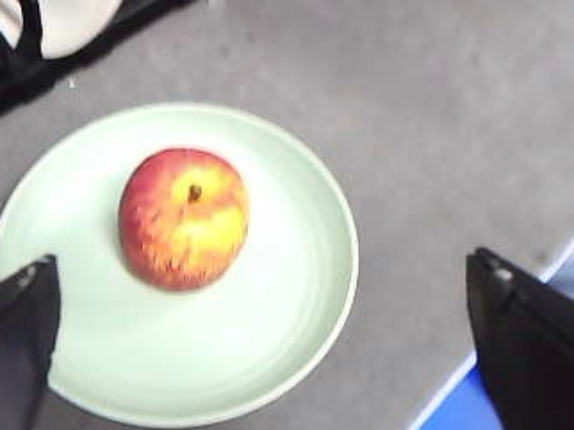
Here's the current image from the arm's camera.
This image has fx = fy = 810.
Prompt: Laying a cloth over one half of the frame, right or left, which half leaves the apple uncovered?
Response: Right.

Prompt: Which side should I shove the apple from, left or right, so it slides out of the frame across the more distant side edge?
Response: Left.

